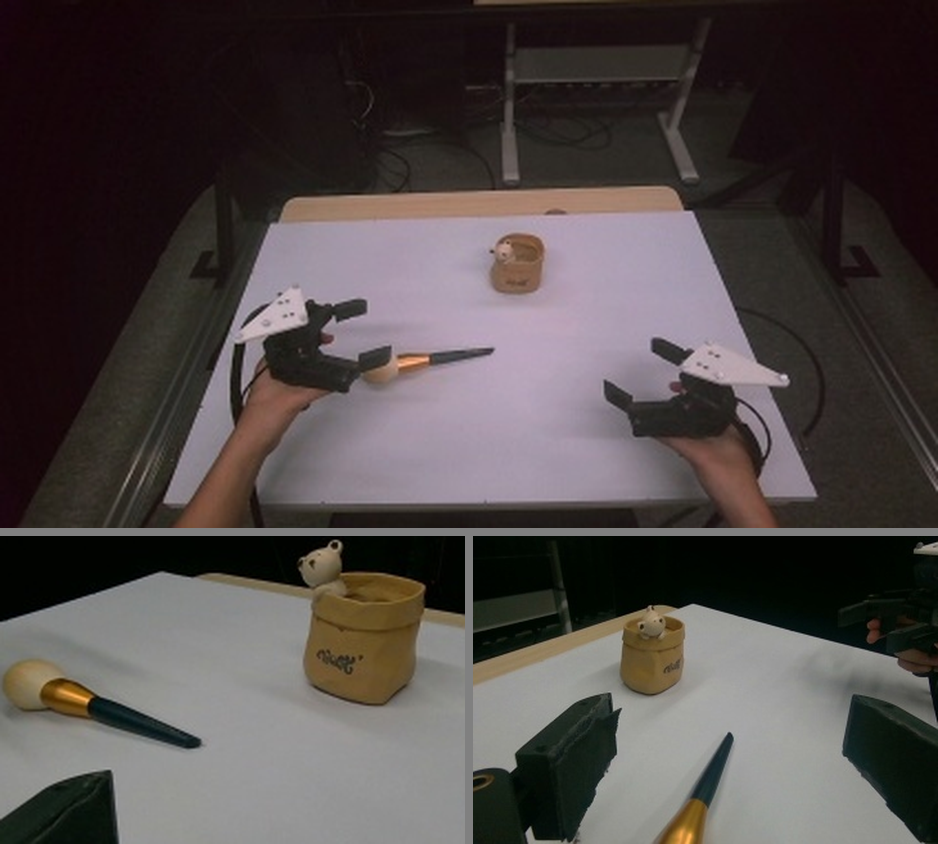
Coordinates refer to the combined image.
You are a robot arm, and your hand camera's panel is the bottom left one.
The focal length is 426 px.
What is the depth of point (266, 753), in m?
0.28
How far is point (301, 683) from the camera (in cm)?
35.1
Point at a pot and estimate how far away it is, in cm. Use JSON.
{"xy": [360, 639], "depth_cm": 28.7}
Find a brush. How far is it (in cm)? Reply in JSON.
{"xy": [90, 704], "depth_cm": 31.4}
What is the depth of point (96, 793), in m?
0.07
